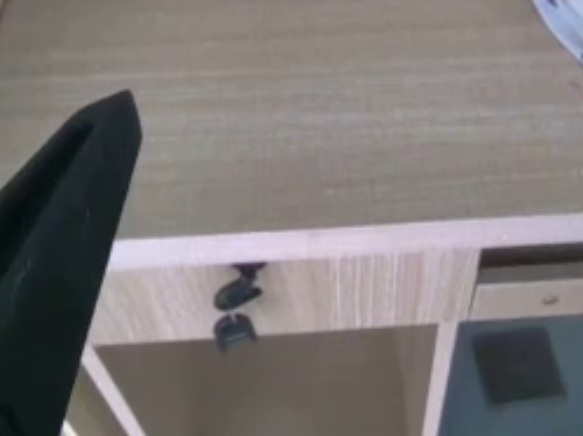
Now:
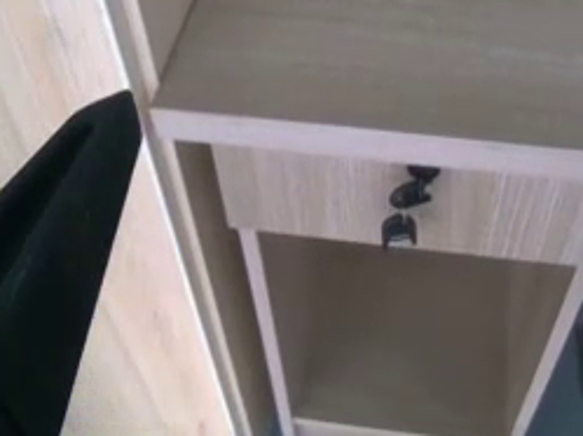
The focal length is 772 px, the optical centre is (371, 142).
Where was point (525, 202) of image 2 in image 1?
[366, 275]
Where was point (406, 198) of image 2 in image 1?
[231, 299]
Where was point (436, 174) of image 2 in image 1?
[262, 267]
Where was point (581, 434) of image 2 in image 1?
out of view
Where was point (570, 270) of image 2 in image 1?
[432, 327]
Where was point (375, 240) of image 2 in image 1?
[213, 339]
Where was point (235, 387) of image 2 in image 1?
out of view
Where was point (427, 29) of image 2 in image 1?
[232, 104]
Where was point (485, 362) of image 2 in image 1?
[383, 400]
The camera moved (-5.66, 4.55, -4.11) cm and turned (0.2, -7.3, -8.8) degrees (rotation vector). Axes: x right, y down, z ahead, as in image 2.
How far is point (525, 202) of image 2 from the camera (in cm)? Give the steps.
Match in image 1: (366, 275)
Lens distortion: small
With the camera's turn undone = (366, 275) rotated by (-0.2, 7.3, 8.8) degrees = (444, 284)
Parallax in y = 284 − 202 = 82 px
Pixels from centre = 284 − 142 = 142 px
Depth = (focal length × move down − pixels from centre × move ahead) ÷ parallax = (772 × 4.55 − 142 × (-4.11)) ÷ 82 = (3512.6 − (-583.62)) ÷ 82 = 4096.22 ÷ 82 = 50.0 cm
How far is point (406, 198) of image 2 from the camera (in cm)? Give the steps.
Match in image 1: (231, 299)
Lens distortion: small
With the camera's turn undone = (231, 299) rotated by (-0.2, 7.3, 8.8) degrees = (308, 284)
Parallax in x = 308 − 406 = -98 px
Pixels from centre = 308 − 371 = -63 px
Depth = (focal length × move right − pixels from centre × move ahead) ÷ parallax = (772 × (-5.66) − (-63) × (-4.11)) ÷ (-98) = (-4369.52 − 258.93) ÷ (-98) = -4628.45 ÷ (-98) = 47.2 cm
